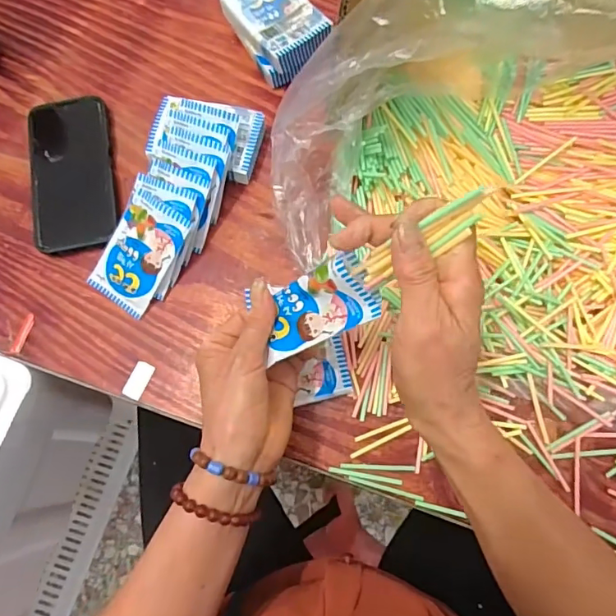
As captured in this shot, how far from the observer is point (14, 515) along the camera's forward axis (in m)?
0.474

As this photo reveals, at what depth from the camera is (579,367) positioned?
0.423 m

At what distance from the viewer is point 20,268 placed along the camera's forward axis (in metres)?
0.468

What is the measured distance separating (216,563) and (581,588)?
0.705 feet

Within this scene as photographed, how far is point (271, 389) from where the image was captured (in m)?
0.342

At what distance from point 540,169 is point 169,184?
1.114 ft

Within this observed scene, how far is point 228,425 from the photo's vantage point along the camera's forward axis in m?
0.314

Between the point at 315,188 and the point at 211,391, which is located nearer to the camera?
the point at 211,391

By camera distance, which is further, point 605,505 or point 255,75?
point 255,75

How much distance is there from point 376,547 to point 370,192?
443 mm

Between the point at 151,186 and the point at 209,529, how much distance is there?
11.82 inches

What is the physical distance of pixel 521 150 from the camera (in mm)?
449

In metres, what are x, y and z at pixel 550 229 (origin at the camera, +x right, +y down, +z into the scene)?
(0.217, -0.070, 0.433)

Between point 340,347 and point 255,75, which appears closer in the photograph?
point 340,347

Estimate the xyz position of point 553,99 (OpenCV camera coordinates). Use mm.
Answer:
(222, -189, 439)

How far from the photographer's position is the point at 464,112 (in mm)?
449

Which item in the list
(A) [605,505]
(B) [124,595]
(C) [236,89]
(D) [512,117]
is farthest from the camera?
(C) [236,89]

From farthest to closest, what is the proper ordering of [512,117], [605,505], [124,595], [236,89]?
[236,89] → [512,117] → [605,505] → [124,595]

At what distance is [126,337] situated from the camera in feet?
1.462

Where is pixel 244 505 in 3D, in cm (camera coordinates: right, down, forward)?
(-4.2, 13.0, 31.9)

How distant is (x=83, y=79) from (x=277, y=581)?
0.554m

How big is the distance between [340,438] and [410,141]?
27.5 cm

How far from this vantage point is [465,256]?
0.849 ft
